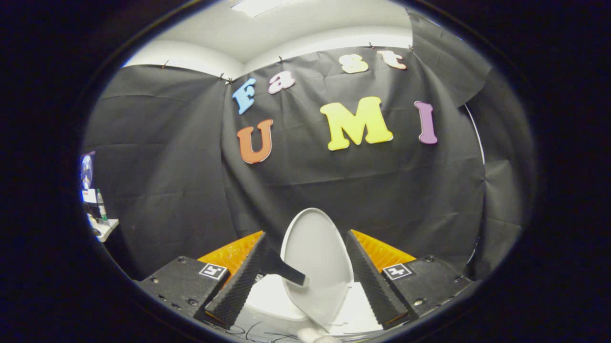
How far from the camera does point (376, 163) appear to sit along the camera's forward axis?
0.864 meters

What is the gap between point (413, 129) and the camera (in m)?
0.755

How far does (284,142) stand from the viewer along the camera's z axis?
1.012 metres

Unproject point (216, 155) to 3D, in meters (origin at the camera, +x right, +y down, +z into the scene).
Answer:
(-0.730, -0.169, 1.043)

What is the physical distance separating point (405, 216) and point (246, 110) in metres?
1.489

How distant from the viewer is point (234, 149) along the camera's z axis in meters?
1.087

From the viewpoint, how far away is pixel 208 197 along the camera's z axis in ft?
3.142

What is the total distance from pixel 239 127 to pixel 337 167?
847 mm

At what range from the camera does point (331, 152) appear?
93.7 cm

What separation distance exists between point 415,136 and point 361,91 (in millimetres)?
475

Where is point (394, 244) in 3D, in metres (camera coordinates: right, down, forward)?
(0.615, 0.592, 0.876)

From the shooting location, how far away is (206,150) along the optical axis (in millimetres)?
950

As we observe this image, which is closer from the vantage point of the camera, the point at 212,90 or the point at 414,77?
the point at 414,77

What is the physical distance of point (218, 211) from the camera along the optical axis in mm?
1032

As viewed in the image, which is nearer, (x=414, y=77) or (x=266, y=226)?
(x=414, y=77)

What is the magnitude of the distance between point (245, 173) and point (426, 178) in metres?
1.274

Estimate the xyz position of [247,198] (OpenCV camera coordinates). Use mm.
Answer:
(-491, 223, 1131)

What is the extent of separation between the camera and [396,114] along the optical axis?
2.548 feet

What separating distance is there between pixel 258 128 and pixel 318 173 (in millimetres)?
592

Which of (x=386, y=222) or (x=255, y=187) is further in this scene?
(x=255, y=187)

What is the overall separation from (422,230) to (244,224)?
1.413 metres
